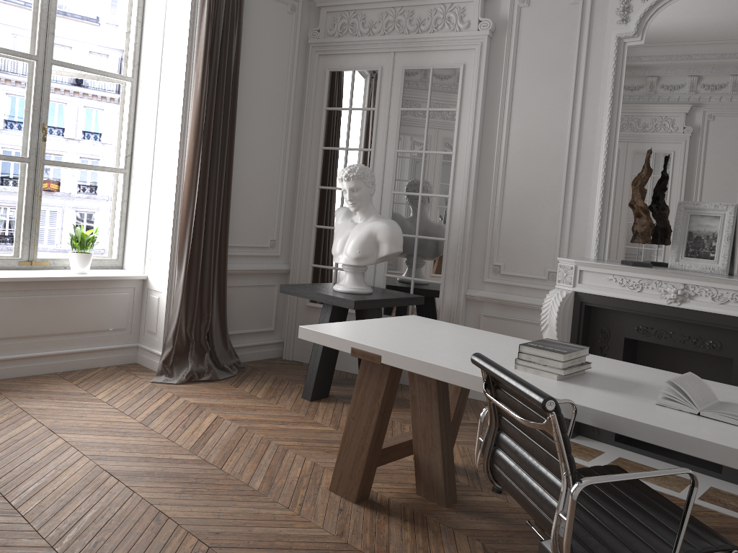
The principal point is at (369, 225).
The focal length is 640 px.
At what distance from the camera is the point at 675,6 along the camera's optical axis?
4108 millimetres

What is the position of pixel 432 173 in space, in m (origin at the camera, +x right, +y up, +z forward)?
(0.49, 0.40, 4.96)

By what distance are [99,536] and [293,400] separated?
1989 millimetres

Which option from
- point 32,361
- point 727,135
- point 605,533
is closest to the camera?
point 605,533

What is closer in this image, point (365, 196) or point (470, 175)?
point (365, 196)

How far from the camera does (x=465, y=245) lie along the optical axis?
480 centimetres

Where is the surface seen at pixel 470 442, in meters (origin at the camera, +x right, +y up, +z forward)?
(0.61, -1.31, 3.84)

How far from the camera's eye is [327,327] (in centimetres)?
312

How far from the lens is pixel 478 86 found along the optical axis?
478cm

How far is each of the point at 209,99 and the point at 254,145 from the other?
0.62 meters

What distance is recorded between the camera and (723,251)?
380cm

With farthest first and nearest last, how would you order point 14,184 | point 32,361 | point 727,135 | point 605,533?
point 14,184 → point 32,361 → point 727,135 → point 605,533

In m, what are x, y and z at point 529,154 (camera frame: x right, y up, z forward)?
(1.18, 0.52, 4.67)

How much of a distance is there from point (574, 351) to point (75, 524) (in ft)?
6.84

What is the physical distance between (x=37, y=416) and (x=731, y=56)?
4.62 metres

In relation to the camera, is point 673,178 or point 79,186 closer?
point 673,178

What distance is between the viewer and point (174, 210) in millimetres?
4724

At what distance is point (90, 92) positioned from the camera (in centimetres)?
757

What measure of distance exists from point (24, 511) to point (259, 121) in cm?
337

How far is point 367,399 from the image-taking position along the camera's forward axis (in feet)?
9.43

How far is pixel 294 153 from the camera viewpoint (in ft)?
18.2

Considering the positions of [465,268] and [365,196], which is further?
[465,268]

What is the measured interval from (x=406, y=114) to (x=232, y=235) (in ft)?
5.57
